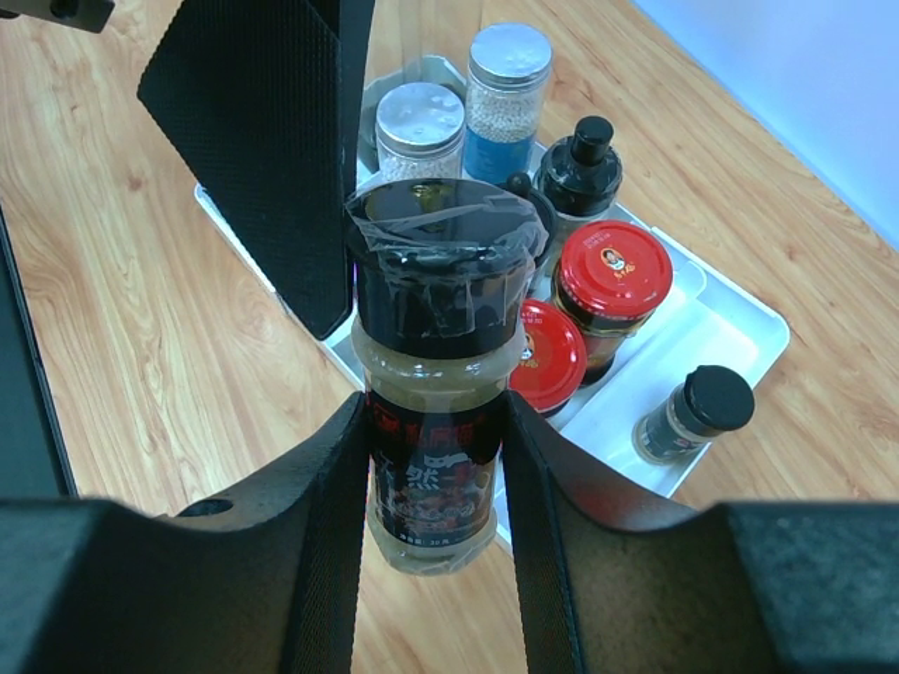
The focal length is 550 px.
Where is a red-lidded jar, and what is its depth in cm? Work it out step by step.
Pixel: (613, 274)
Edge pixels: (558, 262), (640, 327)
Size in pixels = sqrt((640 - 558)^2 + (327 - 262)^2) = 105 px
Real size: about 6.1 cm
Depth = focal length * real size / size in pixels = 550 * 6.1 / 105 = 32.0 cm
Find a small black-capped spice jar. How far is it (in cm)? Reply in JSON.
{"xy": [712, 403], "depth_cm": 31.6}
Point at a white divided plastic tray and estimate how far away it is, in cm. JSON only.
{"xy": [710, 322], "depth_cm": 45.5}
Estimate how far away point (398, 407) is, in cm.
11.6
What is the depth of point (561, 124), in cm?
55.5
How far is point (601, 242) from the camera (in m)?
0.323
